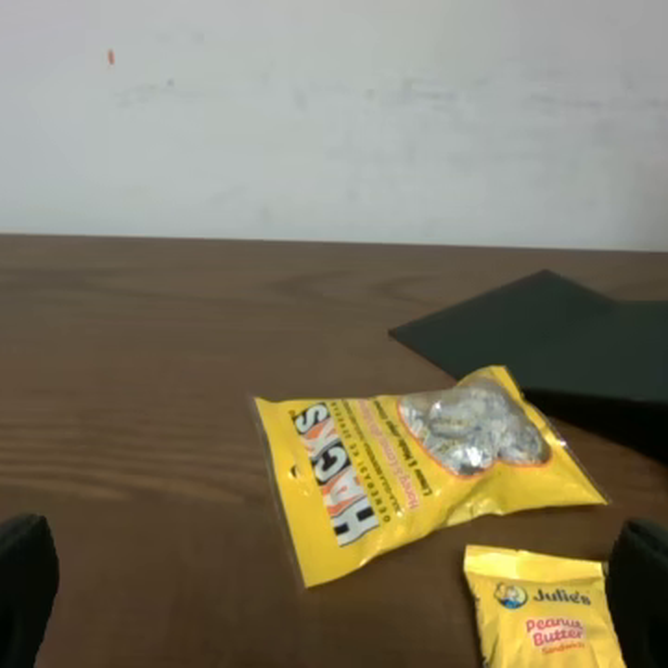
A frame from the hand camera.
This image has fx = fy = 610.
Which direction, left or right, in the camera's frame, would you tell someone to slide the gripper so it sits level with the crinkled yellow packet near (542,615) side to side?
right

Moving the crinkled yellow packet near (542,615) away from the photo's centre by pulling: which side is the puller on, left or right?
right

